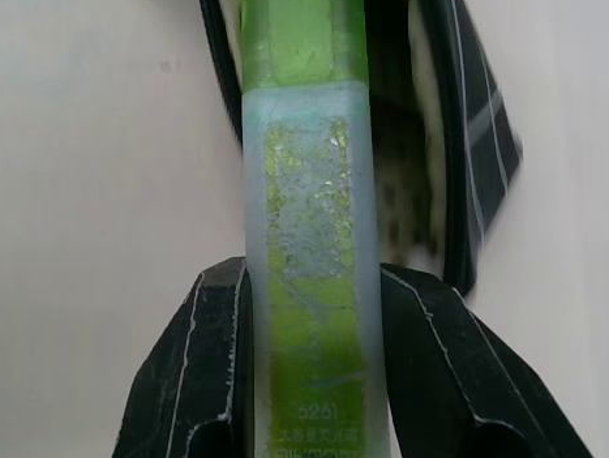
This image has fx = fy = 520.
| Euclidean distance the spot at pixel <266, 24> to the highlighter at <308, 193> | 34 millimeters. |
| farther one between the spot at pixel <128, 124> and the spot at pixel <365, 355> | The spot at pixel <128, 124>. |
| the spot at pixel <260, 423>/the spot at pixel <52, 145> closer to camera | The spot at pixel <260, 423>. |
